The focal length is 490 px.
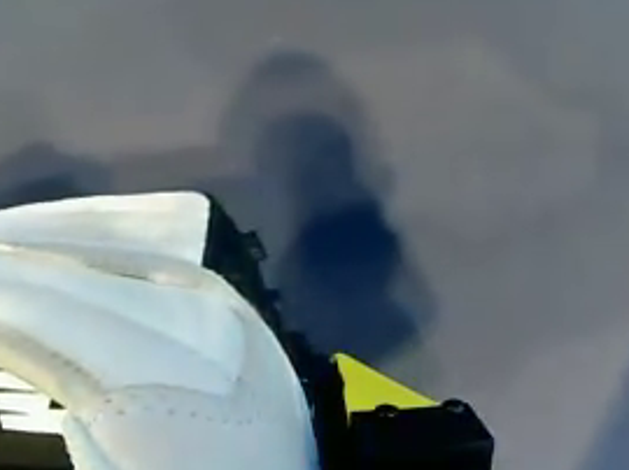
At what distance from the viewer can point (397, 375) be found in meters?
0.369

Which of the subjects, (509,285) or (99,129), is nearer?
(99,129)

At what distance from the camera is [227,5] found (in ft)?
1.052

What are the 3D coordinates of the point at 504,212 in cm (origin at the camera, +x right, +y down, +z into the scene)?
(14.3, -1.4, 35.2)

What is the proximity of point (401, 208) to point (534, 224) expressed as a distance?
10.8cm

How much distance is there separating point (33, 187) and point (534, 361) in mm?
423

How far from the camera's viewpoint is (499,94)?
1.108 ft

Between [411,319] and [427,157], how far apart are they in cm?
12.1

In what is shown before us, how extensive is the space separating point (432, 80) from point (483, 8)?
73 millimetres

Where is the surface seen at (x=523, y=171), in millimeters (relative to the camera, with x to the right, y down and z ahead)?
(158, -45, 347)

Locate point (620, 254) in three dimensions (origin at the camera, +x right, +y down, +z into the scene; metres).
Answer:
(0.260, 0.025, 0.362)

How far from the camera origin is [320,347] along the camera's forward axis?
36.1cm

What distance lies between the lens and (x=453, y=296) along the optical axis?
14.17 inches

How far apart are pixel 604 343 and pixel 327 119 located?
30.7 centimetres

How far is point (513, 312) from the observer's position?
364 mm

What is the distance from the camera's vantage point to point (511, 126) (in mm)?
342

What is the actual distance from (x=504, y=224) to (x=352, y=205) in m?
0.117

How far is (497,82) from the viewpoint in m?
0.336

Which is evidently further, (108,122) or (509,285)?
(509,285)

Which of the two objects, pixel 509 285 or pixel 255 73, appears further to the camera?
pixel 509 285

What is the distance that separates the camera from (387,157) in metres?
0.342
